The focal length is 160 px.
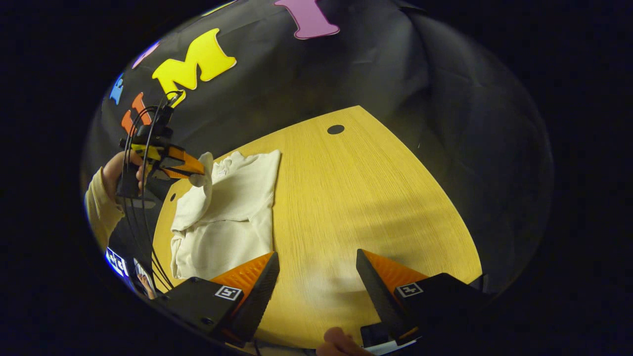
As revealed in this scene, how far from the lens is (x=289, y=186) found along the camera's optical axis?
0.38 metres

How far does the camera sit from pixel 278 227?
1.002ft

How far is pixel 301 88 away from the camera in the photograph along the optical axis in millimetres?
484

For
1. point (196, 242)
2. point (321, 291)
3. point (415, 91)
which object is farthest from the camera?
point (415, 91)

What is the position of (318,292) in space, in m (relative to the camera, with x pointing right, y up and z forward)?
(0.002, -0.201, 0.194)

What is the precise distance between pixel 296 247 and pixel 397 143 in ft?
1.18

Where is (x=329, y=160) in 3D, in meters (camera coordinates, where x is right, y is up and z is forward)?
(0.029, 0.060, 0.391)

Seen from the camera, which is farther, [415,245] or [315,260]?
[315,260]

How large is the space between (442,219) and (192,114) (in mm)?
864

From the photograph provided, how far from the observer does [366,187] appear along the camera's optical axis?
305mm

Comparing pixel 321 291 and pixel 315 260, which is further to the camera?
pixel 315 260

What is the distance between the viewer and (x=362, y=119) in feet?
1.58

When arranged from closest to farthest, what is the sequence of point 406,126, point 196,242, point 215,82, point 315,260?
1. point 315,260
2. point 196,242
3. point 215,82
4. point 406,126

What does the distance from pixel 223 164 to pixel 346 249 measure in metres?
0.57

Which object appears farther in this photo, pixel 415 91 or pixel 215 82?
pixel 415 91

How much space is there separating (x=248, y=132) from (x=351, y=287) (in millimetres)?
676

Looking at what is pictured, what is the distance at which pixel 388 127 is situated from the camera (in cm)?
61.4

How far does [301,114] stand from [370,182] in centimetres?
44.2

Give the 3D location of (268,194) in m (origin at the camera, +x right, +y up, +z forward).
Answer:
(-0.116, -0.032, 0.357)

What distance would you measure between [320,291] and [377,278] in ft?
0.55

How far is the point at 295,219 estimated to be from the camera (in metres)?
0.31

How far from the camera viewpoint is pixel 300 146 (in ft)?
1.56

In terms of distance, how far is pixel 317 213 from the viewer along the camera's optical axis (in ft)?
0.98
